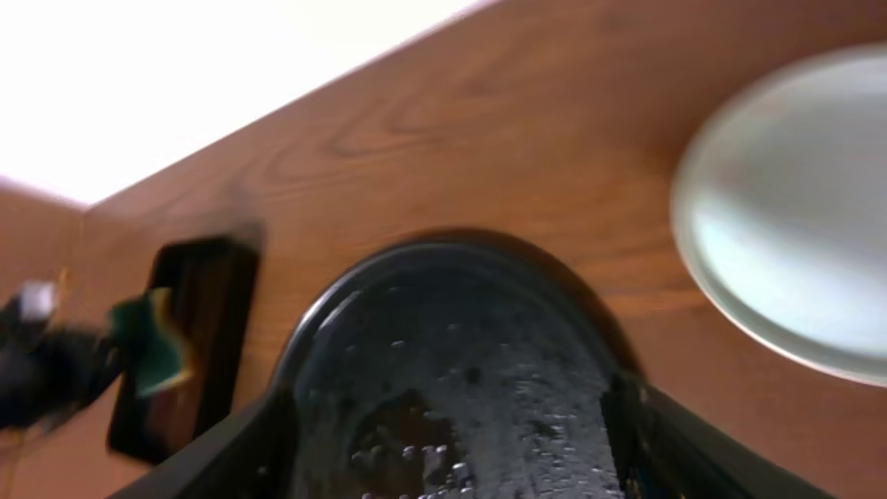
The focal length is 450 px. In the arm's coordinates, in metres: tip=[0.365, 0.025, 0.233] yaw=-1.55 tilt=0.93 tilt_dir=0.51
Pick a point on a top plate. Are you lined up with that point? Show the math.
Top plate: at (780, 193)
Where the gripper would land if lowered vertically: (640, 415)
Error right in the image ≈ 0.100 m
Error up in the image ≈ 0.128 m
Image right, in the arm's axes = (cos(yaw), sin(yaw)) = (cos(-1.55), sin(-1.55)) = (0.021, -1.000)
Image up, in the arm's axes = (-sin(yaw), cos(yaw)) = (1.000, 0.021)
Move = error right * image right + error up * image up = 0.100 * (0.021, -1.000) + 0.128 * (1.000, 0.021) = (0.130, -0.097) m
New position = tip + move = (0.365, 0.025) + (0.130, -0.097) = (0.495, -0.072) m
Distance to move = sqrt(0.130^2 + (-0.097)^2) = 0.162 m
Lined up (within 0.02 m)? 0.162 >= 0.02, so no
